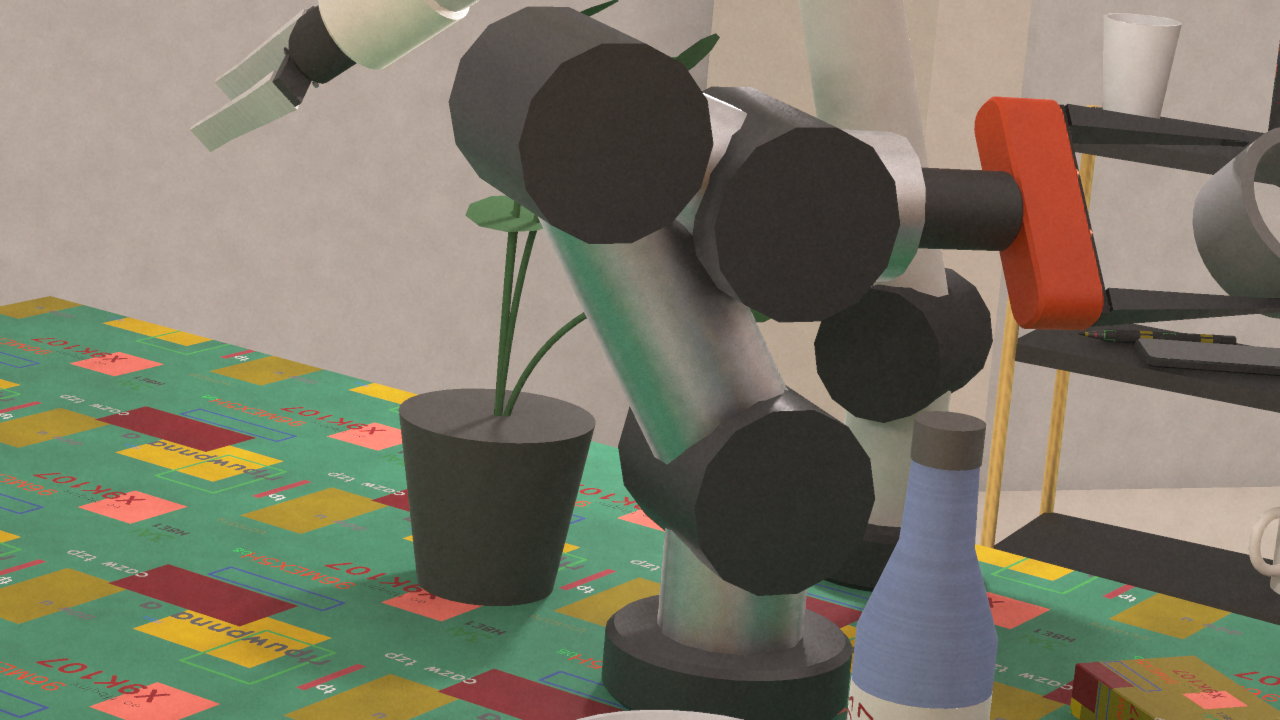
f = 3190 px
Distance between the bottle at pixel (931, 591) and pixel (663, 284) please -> Going straight from the bottle at pixel (931, 591) to pixel (663, 284) covers 0.28 meters.
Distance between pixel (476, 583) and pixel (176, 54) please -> Going straight from pixel (476, 583) to pixel (176, 54) covers 2.80 meters.
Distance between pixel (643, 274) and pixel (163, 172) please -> Going straight from pixel (643, 274) to pixel (163, 172) covers 3.02 meters.
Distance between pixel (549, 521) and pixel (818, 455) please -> Going straight from pixel (549, 521) to pixel (818, 455) covers 0.23 meters.
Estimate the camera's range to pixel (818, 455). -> The camera is separated from pixel (818, 455) by 1.58 meters.
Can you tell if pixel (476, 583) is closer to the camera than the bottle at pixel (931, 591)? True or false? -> False.
